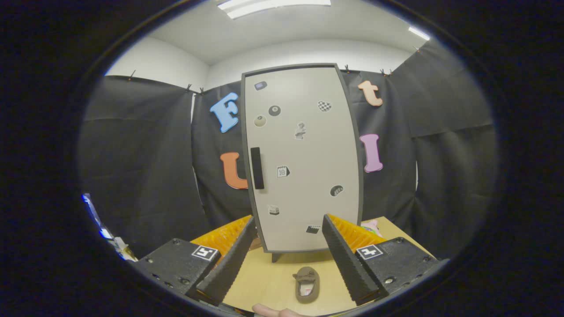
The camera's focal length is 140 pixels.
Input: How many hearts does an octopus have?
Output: An octopus has three hearts.
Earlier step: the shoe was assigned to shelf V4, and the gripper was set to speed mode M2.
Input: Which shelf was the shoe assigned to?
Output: Shelf V4
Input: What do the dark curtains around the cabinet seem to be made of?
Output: Black fabric
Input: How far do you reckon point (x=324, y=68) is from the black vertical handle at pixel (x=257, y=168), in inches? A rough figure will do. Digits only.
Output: 17
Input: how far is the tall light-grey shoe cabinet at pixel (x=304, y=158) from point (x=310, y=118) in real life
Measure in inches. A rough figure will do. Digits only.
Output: 5
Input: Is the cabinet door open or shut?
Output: Shut
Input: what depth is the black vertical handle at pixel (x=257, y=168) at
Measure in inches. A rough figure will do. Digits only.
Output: 15
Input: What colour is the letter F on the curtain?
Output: The letter F is blue.
